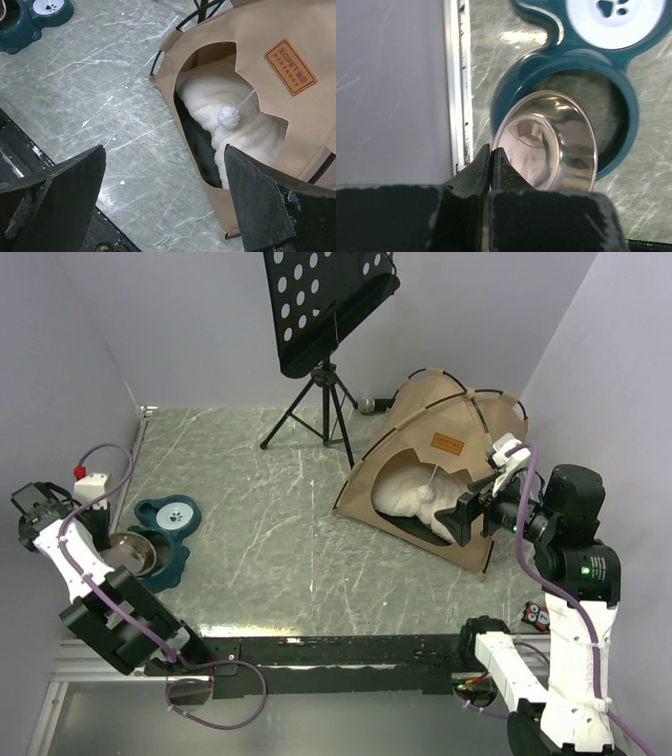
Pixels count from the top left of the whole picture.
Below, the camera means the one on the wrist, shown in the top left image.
The pet tent near (252,27) — depth, in mm?
262 millimeters
Depth to the spot at pixel (288,54), please. Measure in mm.
246 millimeters
Estimate how far from the lens the spot at pixel (107,62) is. Measure in mm.
575 millimeters
The spot at pixel (185,215) — depth, in mm?
445 millimeters
What is the depth value of the spot at pixel (179,42), in mm?
360 millimeters
What's the as-the-crow-flies distance from the spot at pixel (42,112) to the spot at pixel (110,30), in mm?
303 millimeters
For this photo, is the spot at pixel (110,30) or the spot at pixel (253,235) closer to the camera?
the spot at pixel (253,235)
